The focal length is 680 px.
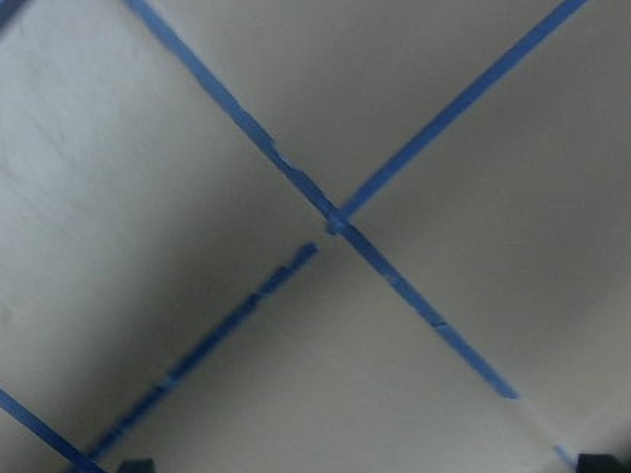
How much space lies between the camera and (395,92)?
422mm

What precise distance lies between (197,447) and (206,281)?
0.120 meters

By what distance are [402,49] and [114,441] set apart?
0.319 m

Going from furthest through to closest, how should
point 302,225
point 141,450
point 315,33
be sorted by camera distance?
point 141,450 → point 302,225 → point 315,33

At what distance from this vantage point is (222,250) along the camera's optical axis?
1.434 ft

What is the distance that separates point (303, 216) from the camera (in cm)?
43.7

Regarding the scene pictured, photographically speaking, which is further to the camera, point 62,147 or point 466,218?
point 466,218

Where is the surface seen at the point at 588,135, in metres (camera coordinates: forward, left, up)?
(0.444, -0.177, 0.066)

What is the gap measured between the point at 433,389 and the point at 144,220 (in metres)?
0.229

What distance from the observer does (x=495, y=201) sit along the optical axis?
449 mm

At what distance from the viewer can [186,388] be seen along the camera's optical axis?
0.459 metres

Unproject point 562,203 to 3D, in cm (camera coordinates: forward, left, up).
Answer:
(45.4, -16.4, 2.2)

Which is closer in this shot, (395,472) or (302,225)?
(302,225)

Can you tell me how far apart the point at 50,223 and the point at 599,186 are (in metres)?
0.354

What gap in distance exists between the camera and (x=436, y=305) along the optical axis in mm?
464

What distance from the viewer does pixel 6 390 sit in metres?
0.446

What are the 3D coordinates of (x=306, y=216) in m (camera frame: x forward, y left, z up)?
(0.437, 0.006, 0.013)

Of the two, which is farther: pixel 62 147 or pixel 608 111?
pixel 608 111

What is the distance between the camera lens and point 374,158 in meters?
0.432

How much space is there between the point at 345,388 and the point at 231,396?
78mm

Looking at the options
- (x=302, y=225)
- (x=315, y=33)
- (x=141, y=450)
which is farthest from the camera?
(x=141, y=450)

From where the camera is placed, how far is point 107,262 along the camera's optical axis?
431mm

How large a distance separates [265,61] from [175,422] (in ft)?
0.809
